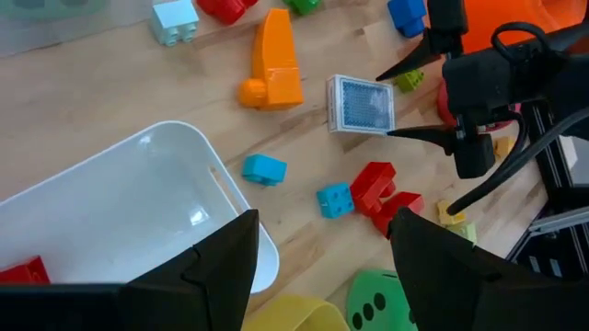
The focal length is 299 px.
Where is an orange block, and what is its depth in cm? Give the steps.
Pixel: (271, 60)
Endpoints: (261, 21), (271, 109)
Apparent size = √((271 - 261)² + (109 - 21)²) = 89 px
Physical size ≈ 8.7 cm
Distance = focal length × physical size / apparent size = 299 × 8.7 / 89 = 29.2 cm
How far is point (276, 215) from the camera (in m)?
0.312
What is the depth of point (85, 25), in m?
0.239
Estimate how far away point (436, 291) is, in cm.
7.6
